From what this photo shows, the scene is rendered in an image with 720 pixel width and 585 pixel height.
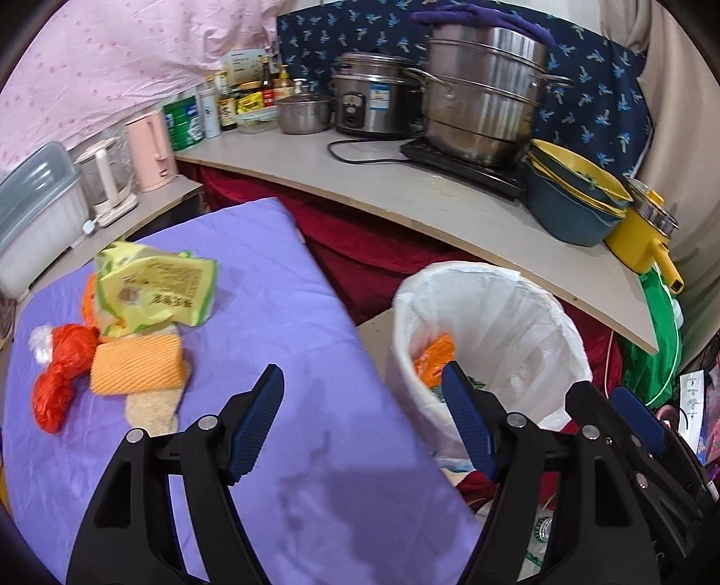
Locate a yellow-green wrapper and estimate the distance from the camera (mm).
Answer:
(155, 288), 245 mm

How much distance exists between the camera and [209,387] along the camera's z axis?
0.24m

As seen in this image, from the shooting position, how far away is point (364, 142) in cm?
67.3

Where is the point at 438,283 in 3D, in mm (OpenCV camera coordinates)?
(104, -12, 359)

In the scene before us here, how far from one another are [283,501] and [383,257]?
0.45m

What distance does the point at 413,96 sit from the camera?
2.048ft

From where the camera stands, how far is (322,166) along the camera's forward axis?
54.2 cm

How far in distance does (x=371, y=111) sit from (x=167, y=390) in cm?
74.5

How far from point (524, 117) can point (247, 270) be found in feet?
1.93

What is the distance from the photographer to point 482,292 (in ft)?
1.26

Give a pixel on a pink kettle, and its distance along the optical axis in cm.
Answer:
(151, 149), 54.5 cm

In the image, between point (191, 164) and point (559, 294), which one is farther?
point (191, 164)

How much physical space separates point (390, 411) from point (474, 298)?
0.747 feet

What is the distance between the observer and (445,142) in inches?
19.92

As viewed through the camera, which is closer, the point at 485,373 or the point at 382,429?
the point at 382,429

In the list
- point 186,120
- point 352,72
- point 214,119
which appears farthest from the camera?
point 214,119

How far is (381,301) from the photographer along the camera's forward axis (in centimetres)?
65.2

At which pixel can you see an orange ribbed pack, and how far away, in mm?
(135, 371), 204 mm

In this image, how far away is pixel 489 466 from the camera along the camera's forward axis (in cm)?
6.1

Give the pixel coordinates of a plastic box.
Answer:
(32, 216)

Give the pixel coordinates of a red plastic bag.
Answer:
(59,383)

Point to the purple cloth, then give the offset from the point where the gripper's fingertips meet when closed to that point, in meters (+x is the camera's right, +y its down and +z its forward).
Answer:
[279, 288], offset (-0.104, -0.039, 0.213)

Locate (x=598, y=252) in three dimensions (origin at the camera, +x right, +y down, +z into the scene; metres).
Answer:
(0.486, -0.081, 0.409)
